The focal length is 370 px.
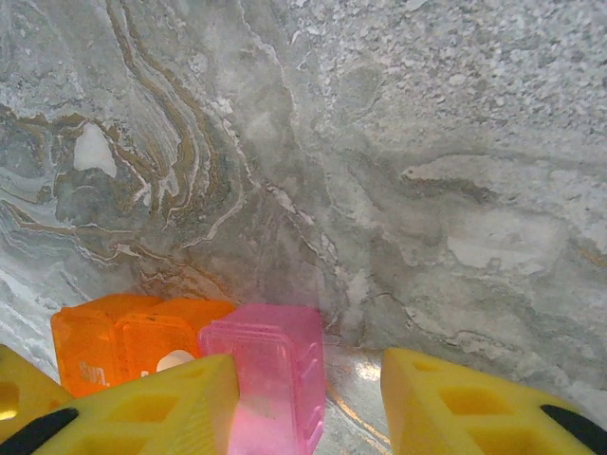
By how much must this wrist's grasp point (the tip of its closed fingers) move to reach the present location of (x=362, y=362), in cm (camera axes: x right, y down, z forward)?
(1.5, 0.3, 1.1)

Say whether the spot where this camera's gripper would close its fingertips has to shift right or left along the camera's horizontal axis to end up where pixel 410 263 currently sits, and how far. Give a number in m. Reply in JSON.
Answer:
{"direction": "right", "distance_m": 0.026}

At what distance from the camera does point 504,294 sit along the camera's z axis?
0.288 ft

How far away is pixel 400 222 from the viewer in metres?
0.094

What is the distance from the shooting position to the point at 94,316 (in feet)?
0.365

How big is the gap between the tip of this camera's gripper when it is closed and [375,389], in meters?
0.024

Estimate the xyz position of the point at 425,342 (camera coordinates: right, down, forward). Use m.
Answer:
(0.032, 0.030, 0.096)

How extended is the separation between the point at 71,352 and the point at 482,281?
122mm

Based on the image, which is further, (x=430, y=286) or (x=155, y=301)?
(x=155, y=301)

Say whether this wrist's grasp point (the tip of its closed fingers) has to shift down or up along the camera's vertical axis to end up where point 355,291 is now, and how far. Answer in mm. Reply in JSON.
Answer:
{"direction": "up", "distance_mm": 18}

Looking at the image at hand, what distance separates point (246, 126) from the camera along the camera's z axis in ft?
0.352

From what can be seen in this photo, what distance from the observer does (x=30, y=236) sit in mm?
153

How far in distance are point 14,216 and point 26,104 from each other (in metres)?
0.047

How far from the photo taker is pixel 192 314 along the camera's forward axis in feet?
0.346

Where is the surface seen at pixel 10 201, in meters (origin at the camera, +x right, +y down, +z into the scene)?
(-0.124, -0.011, 0.154)

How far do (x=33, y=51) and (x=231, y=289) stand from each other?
4.59 inches

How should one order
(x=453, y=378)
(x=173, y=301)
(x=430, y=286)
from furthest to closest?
(x=173, y=301) → (x=430, y=286) → (x=453, y=378)

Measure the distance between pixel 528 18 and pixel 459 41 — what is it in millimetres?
14

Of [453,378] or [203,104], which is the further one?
[203,104]

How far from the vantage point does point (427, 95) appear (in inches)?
3.46

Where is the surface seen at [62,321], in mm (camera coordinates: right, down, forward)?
(-76, 29, 115)

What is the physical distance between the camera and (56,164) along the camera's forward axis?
14.1 centimetres

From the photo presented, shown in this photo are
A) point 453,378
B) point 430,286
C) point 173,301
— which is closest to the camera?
point 453,378

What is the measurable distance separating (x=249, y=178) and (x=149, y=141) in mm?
40

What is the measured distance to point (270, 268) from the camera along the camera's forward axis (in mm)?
111

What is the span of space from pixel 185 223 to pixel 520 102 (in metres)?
0.099

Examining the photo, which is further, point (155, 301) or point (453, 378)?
point (155, 301)
